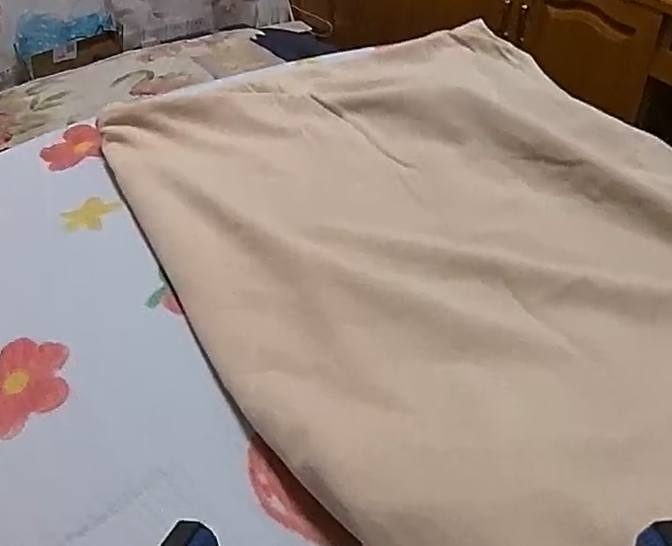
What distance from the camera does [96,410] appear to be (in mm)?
181

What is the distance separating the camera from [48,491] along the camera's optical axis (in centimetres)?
15.6

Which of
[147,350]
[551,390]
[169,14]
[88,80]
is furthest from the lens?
[169,14]

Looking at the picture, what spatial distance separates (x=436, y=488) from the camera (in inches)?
5.14

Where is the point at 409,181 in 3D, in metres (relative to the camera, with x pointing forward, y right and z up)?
(0.259, 0.031, 0.040)

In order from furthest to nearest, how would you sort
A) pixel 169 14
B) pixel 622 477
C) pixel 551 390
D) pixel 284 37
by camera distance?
1. pixel 169 14
2. pixel 284 37
3. pixel 551 390
4. pixel 622 477

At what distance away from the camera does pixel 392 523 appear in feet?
0.412

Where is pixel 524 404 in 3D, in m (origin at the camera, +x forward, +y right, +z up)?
(0.155, 0.051, -0.035)

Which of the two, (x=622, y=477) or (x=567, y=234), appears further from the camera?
(x=567, y=234)

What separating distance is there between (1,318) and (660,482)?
0.763ft

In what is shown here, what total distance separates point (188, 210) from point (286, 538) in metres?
0.153

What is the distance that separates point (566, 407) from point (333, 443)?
0.064 meters

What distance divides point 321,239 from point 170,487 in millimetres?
104

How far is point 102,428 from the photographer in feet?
0.574

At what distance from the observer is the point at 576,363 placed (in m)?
0.168

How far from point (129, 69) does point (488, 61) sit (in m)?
1.100

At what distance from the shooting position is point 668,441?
13.8cm

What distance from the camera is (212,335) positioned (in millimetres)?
197

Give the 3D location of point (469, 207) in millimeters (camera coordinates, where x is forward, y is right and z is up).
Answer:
(241, 53, 27)

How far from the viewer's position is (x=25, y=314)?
217 millimetres

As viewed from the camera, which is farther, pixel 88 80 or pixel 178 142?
pixel 88 80

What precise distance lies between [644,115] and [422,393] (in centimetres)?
126.7

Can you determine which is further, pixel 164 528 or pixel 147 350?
pixel 147 350
